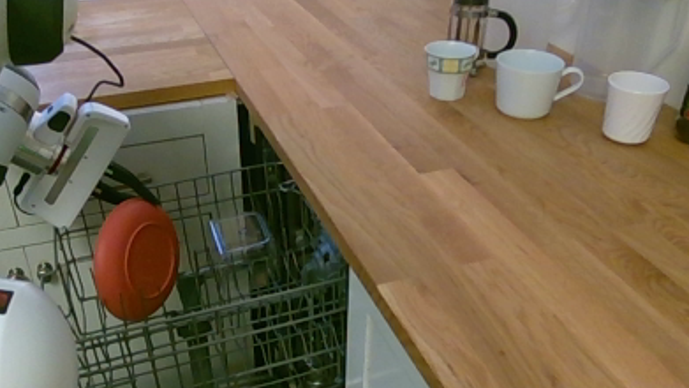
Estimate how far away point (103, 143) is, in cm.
101.6
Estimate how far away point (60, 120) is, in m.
0.970
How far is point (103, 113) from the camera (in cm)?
99.4
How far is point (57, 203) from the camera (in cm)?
103.7
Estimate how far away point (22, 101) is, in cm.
88.0
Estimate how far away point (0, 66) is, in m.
0.866
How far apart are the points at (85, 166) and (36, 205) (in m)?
0.095
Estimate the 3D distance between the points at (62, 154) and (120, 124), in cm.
9.4
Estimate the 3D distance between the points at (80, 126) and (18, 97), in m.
0.127
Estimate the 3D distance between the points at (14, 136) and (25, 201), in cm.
17.0
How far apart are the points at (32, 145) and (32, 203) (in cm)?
10.5
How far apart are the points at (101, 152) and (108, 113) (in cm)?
6.2
